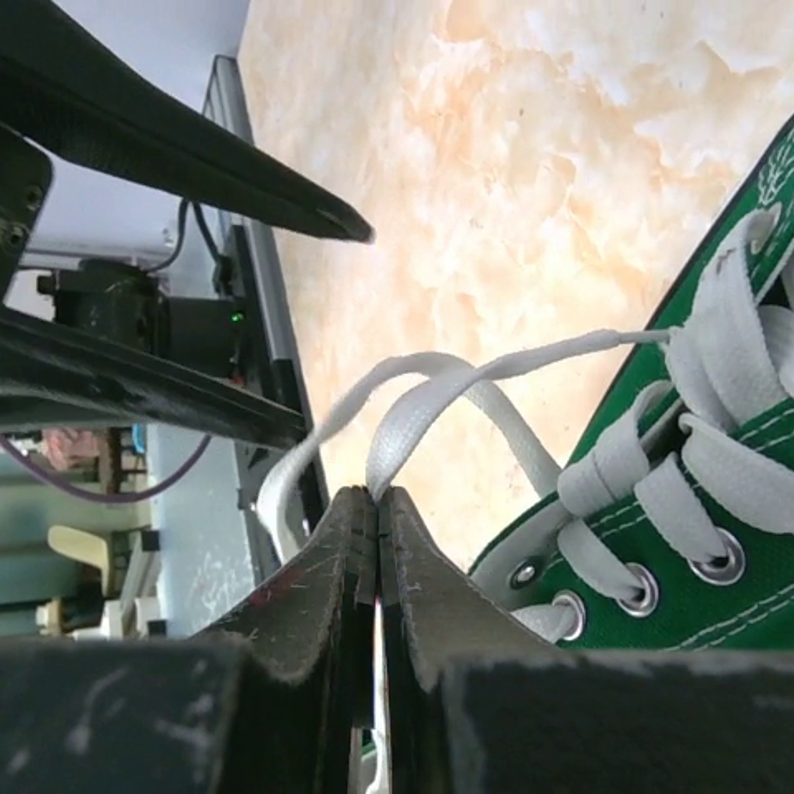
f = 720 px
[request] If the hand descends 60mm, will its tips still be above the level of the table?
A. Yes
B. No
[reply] A.
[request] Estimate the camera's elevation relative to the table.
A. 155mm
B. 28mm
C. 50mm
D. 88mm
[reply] A.
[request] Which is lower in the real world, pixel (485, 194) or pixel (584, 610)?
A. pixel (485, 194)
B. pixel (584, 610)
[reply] A.
